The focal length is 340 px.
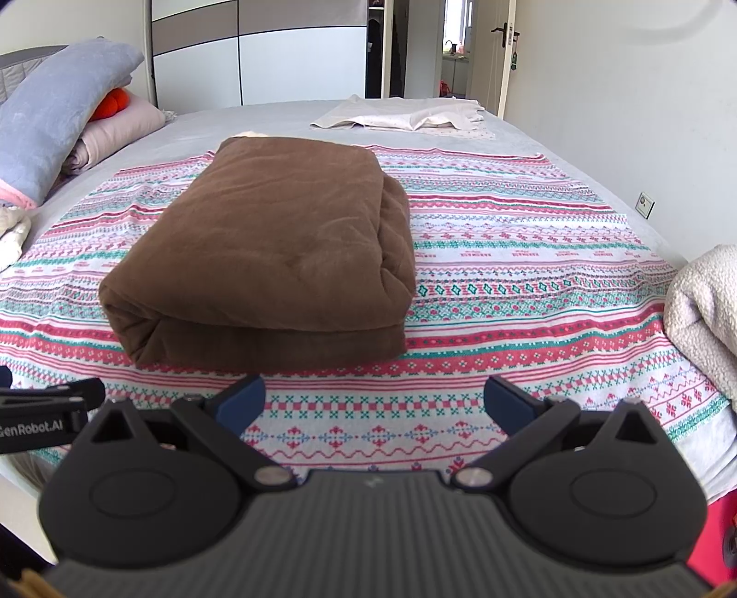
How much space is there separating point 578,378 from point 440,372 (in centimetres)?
12.4

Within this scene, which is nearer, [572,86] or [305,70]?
[572,86]

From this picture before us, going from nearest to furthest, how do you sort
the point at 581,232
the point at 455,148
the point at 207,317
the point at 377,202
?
the point at 207,317 → the point at 377,202 → the point at 581,232 → the point at 455,148

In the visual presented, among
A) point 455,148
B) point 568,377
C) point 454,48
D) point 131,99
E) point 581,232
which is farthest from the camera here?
point 454,48

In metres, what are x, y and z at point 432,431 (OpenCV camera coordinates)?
(0.042, 0.092, 0.224)

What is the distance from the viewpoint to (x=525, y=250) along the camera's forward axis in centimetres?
40.9

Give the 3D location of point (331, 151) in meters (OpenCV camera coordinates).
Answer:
(-0.049, -0.178, 0.384)

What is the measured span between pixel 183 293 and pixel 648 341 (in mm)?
426

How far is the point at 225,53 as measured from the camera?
169.8cm

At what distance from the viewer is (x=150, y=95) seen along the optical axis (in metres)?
1.764

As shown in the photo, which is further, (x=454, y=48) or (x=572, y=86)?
(x=454, y=48)

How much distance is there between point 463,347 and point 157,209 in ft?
1.789

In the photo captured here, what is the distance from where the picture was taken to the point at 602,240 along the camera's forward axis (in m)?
0.445

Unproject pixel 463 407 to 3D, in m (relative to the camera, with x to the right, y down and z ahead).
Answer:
(0.068, 0.081, 0.241)

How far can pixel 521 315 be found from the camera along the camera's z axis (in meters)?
0.318

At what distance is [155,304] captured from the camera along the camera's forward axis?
0.690 ft

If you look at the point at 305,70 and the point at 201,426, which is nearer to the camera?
the point at 201,426

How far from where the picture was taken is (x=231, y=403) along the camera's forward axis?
0.317 ft

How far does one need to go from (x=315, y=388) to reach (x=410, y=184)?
42.6 centimetres

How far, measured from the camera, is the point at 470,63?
224.7 centimetres

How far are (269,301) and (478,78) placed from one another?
2.708m

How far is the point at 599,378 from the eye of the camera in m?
0.249

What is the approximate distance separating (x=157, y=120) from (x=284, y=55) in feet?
3.610
